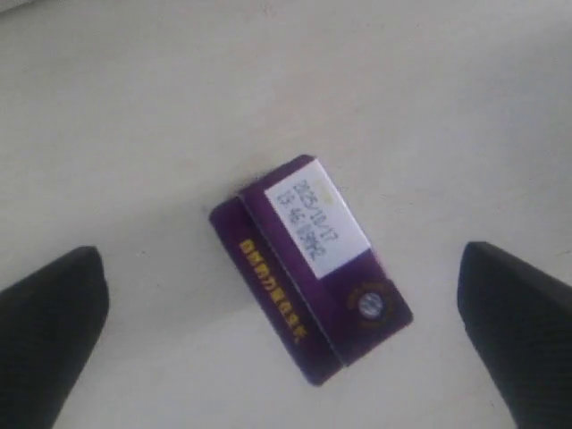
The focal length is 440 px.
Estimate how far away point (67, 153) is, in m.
0.19
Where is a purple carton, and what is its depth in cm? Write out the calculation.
Position in the image: (290, 234)
Endpoints: (258, 181), (364, 354)
Apparent size = √((364 − 258)² + (354 − 181)²) = 203 px
Actual size ≈ 4.9 cm
Depth = focal length × actual size / apparent size = 440 × 4.9 / 203 = 10.6 cm
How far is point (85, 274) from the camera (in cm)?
10.6
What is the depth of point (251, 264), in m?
0.11
